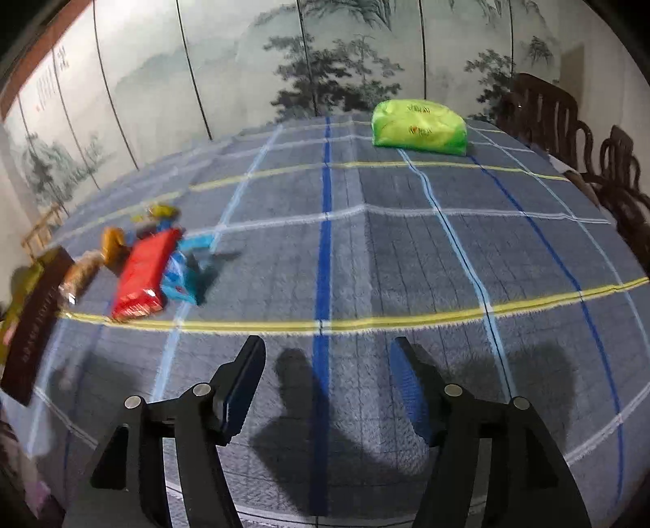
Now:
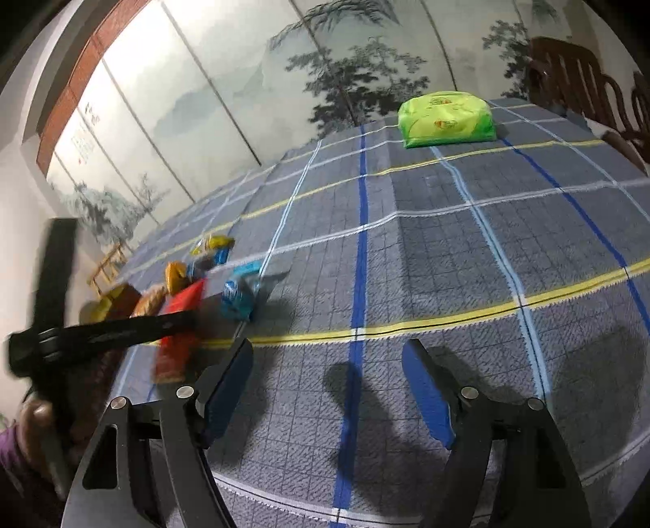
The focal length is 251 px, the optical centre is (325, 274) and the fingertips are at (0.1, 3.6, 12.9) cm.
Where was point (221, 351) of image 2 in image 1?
[161, 333]
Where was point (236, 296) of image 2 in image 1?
[182, 273]
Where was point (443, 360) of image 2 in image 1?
[423, 358]
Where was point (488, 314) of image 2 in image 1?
[456, 317]
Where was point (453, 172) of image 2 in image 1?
[422, 177]
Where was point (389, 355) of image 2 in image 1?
[358, 351]
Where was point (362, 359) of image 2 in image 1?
[328, 354]
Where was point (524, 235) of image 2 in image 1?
[489, 249]
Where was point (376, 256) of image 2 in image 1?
[341, 247]
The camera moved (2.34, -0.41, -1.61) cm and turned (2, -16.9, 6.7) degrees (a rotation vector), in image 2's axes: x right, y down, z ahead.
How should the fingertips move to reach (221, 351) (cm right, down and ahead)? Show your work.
In image 1: (161, 333)
Lens distortion: too large to triangulate
Depth ~ 19.1 cm
Right of the camera ~ -8.8 cm
Down from the camera ~ 6.4 cm
From the fingertips = (right, down, depth) - fingertips = (-8.8, 6.4, 19.1) - (0.1, 3.6, 12.9) = (-8.9, 2.8, 6.2) cm
Between the fingers? no
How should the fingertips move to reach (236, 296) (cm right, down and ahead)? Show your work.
In image 1: (182, 273)
Lens distortion: too large to triangulate
Depth ~ 19.9 cm
Right of the camera ~ -7.4 cm
Down from the camera ~ 1.8 cm
From the fingertips = (right, down, depth) - fingertips = (-7.4, 1.8, 19.9) - (0.1, 3.6, 12.9) = (-7.5, -1.8, 7.0) cm
Between the fingers? no
